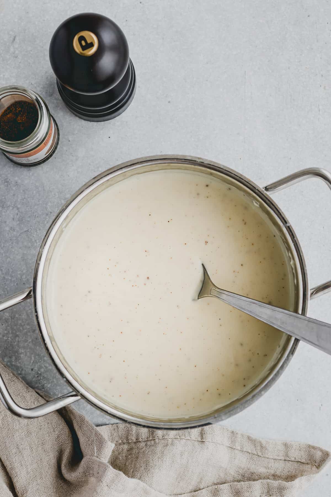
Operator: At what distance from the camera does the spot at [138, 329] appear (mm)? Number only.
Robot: 492
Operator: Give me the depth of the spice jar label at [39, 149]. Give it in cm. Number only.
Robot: 51.7
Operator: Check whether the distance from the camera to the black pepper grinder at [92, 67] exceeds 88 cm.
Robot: no
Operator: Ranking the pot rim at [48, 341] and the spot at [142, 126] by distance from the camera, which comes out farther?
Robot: spot at [142, 126]
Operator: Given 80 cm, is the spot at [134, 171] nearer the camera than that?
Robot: yes
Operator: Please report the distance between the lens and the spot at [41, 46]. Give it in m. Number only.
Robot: 0.551
